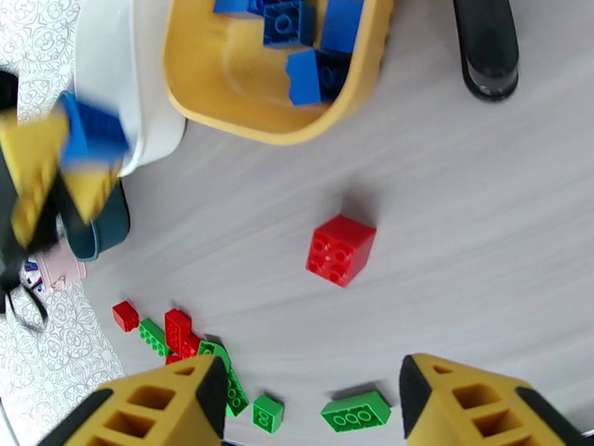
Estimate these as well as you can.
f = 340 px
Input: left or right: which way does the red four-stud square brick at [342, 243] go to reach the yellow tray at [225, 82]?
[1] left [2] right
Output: [1]
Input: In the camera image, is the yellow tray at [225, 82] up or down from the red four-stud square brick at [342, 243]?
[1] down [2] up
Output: [2]
